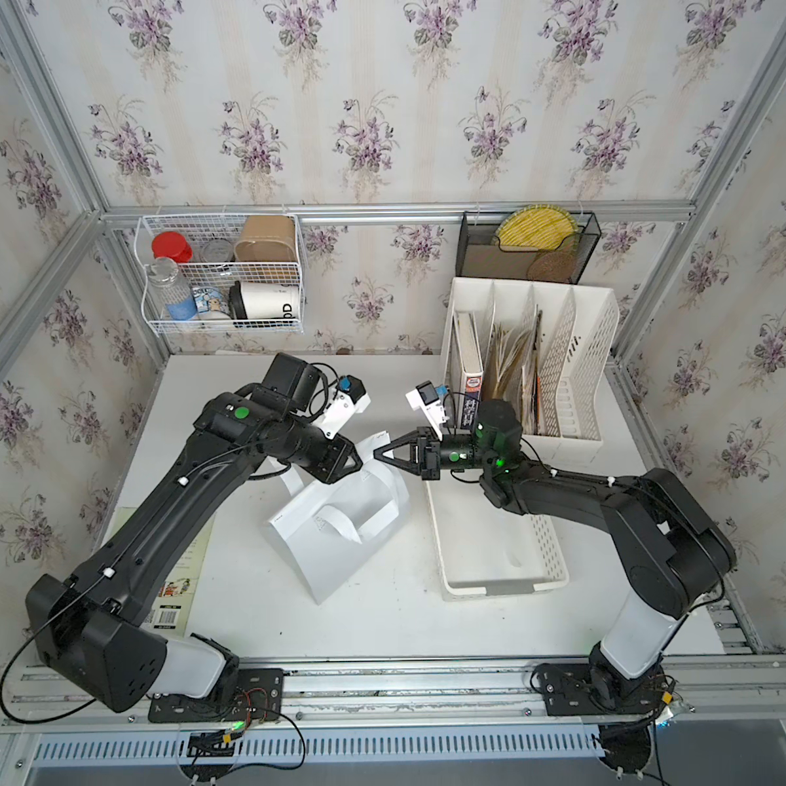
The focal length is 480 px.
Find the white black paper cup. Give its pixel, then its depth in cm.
(261, 300), 94.1 cm
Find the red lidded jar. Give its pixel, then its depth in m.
(166, 245), 0.928 m
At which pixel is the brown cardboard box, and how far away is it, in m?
(266, 238), 0.889 m
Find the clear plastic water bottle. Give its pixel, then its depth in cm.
(173, 296), 92.7 cm
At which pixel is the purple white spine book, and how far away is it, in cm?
(467, 340), 90.8 cm
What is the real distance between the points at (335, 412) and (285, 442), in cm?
12.7
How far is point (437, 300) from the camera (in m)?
1.162
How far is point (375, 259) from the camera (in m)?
1.077
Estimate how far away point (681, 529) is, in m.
0.514
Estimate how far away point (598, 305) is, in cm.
98.9
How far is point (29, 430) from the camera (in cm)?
79.8
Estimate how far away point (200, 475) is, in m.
0.469
